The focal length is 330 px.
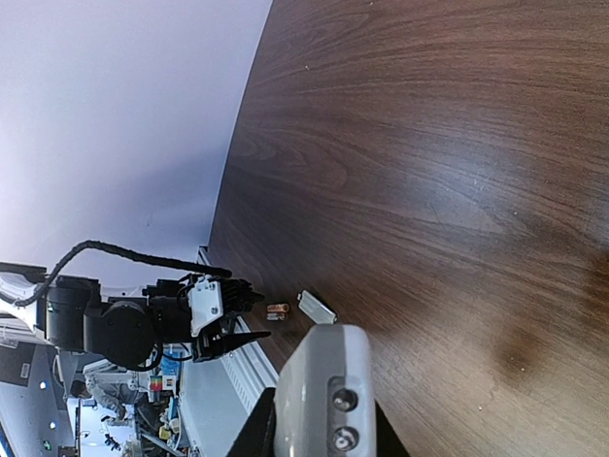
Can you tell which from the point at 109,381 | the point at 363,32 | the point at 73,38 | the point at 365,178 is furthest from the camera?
the point at 109,381

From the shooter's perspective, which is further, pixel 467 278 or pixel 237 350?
pixel 237 350

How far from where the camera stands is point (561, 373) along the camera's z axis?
0.139 m

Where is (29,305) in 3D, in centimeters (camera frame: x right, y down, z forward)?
(-32.7, 9.1, 28.9)

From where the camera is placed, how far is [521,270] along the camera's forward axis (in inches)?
6.89

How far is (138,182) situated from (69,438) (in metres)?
4.467

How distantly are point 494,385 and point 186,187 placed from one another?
0.719 m

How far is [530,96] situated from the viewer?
0.569 feet

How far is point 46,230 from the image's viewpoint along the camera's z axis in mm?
603

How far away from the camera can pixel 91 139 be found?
1.970 ft

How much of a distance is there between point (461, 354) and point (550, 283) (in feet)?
0.263

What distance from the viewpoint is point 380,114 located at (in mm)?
303

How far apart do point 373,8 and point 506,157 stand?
258mm

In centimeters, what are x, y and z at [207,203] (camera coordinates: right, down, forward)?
(-23.4, -6.1, 77.0)

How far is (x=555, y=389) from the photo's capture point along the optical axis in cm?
14.0

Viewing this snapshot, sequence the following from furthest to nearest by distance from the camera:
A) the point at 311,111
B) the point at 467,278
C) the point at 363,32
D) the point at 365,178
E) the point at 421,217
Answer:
the point at 311,111 → the point at 363,32 → the point at 365,178 → the point at 421,217 → the point at 467,278

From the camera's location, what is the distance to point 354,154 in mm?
332

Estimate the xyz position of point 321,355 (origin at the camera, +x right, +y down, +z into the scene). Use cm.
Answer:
(0.4, 2.8, 6.8)

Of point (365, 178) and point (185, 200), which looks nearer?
point (365, 178)

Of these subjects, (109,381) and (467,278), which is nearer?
(467,278)

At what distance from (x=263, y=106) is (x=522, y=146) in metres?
0.472

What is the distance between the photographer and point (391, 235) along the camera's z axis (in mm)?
276

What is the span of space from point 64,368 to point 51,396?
418.8 centimetres
